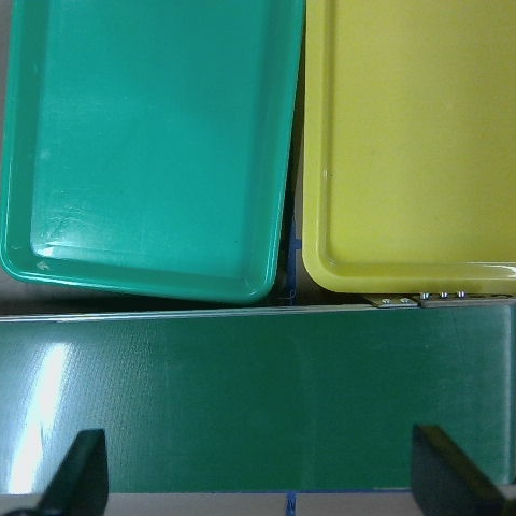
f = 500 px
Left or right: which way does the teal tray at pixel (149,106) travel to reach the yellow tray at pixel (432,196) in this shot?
Right
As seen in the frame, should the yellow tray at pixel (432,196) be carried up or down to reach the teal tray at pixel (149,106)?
Up
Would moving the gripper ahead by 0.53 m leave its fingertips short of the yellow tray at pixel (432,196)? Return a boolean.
False
